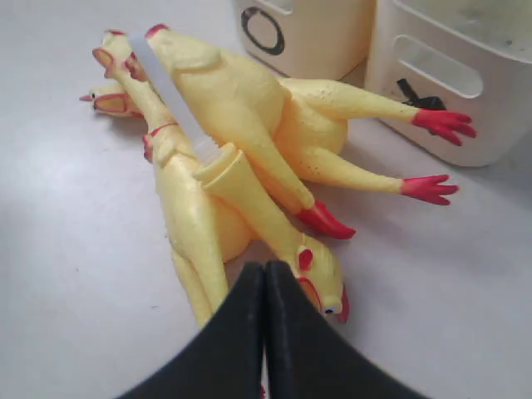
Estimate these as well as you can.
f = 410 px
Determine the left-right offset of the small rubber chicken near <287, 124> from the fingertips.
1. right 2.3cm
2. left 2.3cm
1
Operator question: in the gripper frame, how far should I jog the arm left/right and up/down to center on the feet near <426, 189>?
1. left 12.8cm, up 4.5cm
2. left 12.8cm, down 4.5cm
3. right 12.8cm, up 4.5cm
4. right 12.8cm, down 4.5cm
4
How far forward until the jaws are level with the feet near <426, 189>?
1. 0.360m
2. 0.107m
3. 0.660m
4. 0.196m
4
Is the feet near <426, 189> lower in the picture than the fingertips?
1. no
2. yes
1
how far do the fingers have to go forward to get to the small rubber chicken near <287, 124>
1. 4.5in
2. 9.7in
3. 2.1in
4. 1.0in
2
